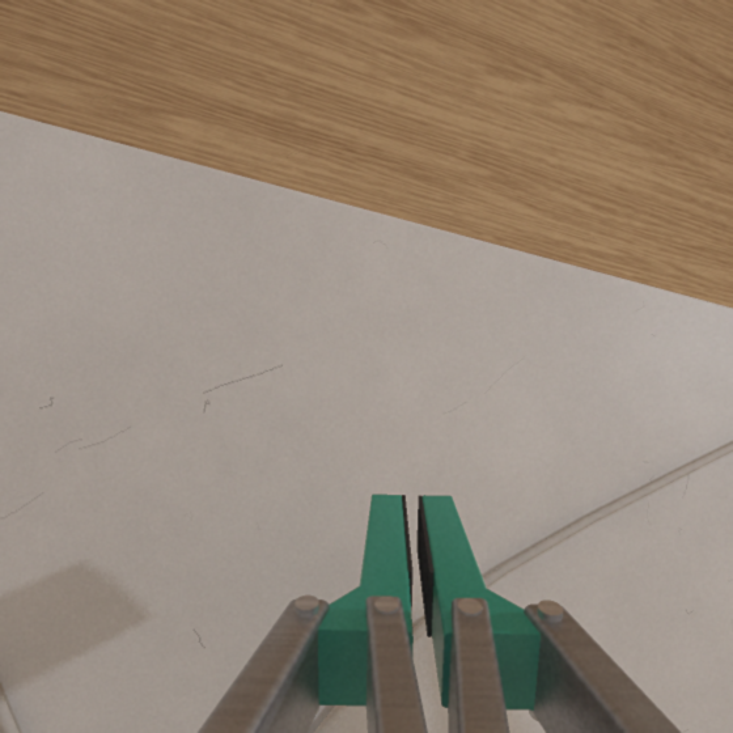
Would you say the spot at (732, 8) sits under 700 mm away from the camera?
no
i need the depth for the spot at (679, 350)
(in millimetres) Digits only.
263
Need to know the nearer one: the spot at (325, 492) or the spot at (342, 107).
spot at (325, 492)
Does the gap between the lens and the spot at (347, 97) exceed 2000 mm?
no
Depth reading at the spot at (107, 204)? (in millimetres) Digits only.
189
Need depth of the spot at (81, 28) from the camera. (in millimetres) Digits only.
885
